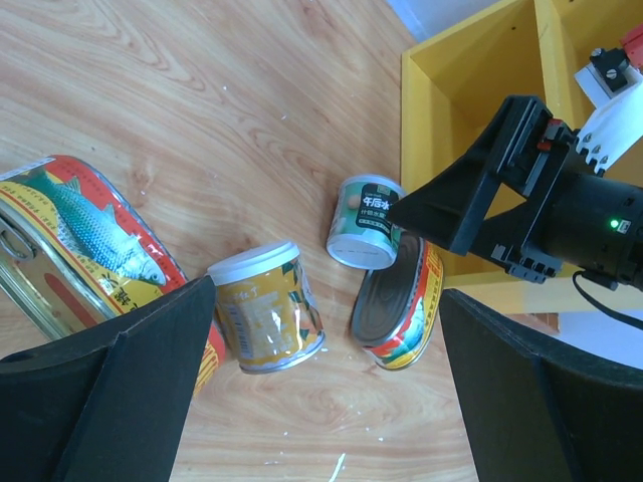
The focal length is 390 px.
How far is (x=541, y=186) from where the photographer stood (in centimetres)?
24.0

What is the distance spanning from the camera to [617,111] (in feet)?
0.799

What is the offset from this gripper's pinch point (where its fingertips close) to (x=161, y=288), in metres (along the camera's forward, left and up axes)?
(0.039, 0.079, -0.003)

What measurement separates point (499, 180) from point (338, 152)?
21.5 centimetres

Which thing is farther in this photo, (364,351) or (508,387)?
(364,351)

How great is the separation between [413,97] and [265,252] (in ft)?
1.287

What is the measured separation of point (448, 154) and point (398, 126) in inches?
4.73

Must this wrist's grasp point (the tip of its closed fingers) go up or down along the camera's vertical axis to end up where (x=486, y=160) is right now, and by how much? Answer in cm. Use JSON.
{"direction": "up", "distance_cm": 7.0}

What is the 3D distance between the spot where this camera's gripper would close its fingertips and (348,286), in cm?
25.4

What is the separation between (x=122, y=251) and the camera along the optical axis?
180 millimetres

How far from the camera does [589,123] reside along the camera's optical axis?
0.809ft

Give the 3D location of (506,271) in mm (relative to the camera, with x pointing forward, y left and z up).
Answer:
(255, -117, -18)

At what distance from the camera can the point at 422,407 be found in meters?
0.471

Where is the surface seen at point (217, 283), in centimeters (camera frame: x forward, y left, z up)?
(25.0, 7.0, -2.5)

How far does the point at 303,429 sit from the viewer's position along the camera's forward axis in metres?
0.330

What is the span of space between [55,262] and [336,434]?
28.5cm

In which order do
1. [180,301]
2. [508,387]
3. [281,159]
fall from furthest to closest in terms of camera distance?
[281,159] → [180,301] → [508,387]

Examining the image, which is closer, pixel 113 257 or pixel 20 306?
pixel 113 257

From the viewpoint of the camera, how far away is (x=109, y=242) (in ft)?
0.580

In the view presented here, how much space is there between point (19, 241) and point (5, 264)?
3.0 centimetres

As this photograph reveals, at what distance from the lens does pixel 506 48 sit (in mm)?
524

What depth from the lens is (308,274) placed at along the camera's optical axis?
36.2 cm

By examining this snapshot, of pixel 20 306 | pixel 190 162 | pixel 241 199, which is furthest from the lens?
pixel 241 199

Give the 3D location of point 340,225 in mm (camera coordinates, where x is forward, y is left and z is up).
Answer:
(356, -11, 17)

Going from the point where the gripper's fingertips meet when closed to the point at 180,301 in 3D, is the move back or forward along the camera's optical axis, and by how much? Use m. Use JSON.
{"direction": "back", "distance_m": 0.033}

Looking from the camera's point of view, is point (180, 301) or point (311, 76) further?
point (311, 76)
